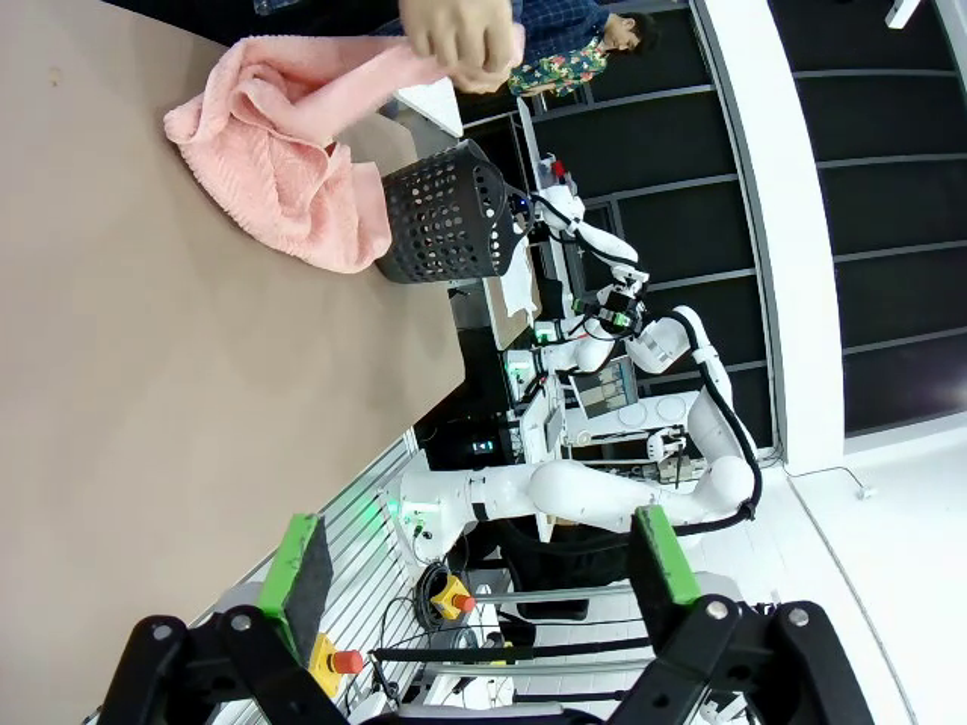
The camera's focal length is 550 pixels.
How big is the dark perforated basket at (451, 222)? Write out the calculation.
True size ≈ 20.8 cm
Edge pixels: (438, 155), (448, 280)
Size in the image = √((448 - 438)² + (280 - 155)²) = 125 px
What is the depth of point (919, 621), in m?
2.15
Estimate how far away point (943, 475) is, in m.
3.18
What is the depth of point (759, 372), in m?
4.40
